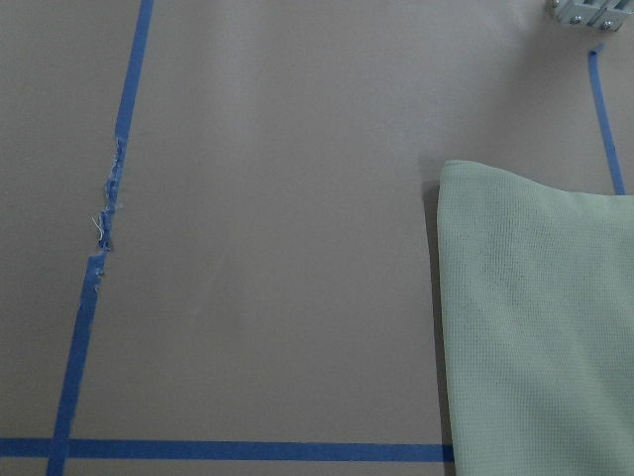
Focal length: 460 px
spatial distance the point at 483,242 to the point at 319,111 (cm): 16.0
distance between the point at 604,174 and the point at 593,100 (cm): 7.4
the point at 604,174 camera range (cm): 38.2
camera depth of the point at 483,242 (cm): 34.2
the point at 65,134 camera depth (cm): 31.9
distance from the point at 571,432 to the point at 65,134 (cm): 39.6
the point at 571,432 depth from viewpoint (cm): 30.2
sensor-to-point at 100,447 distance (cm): 25.9
